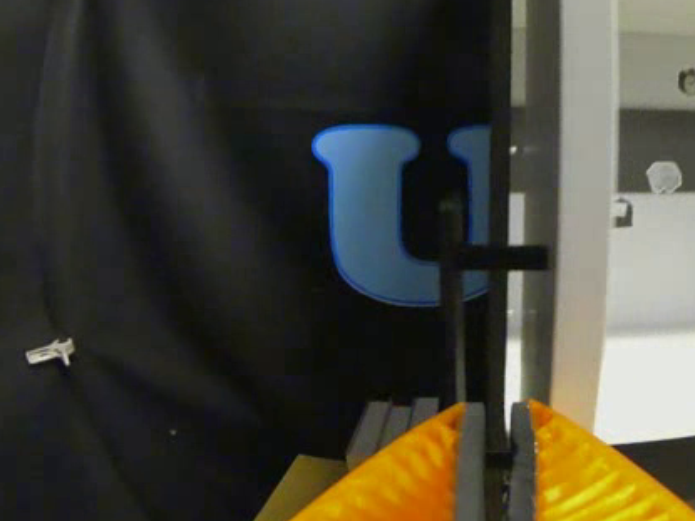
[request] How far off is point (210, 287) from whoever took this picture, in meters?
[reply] It's about 0.792 meters away.
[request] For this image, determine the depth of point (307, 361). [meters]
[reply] It's roughly 0.802 meters from the lens.
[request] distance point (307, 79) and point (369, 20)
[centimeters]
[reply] Around 12.4 centimeters.
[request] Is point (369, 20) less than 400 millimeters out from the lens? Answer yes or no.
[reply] no
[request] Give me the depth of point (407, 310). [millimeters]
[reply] 757 millimeters.
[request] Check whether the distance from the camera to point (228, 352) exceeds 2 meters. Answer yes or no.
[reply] no
